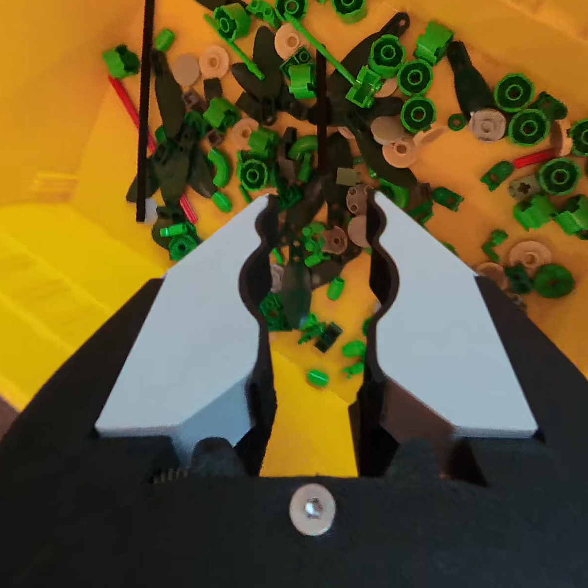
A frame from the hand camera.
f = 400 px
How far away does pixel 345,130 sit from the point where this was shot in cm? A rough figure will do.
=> 18
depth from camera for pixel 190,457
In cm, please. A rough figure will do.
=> 7
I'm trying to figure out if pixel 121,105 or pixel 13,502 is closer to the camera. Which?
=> pixel 13,502
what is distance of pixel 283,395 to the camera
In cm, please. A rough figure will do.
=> 21
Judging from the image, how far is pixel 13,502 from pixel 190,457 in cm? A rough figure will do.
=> 2
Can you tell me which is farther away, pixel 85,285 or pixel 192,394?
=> pixel 85,285
